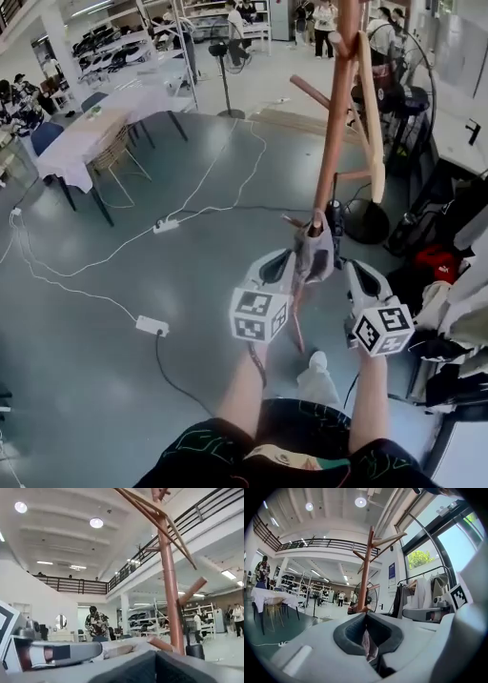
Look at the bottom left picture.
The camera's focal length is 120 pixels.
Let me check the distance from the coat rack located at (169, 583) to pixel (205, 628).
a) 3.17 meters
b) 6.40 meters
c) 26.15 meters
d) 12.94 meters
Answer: b)
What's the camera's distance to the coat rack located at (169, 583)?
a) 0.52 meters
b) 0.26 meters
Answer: b)
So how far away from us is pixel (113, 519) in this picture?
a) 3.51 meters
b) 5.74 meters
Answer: b)
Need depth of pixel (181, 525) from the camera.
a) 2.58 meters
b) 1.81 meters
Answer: a)
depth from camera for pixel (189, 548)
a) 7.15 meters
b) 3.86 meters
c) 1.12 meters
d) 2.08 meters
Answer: d)
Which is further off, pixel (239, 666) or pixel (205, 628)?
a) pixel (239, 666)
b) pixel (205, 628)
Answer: b)
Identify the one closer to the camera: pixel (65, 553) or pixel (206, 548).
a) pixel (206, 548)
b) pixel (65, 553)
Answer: a)
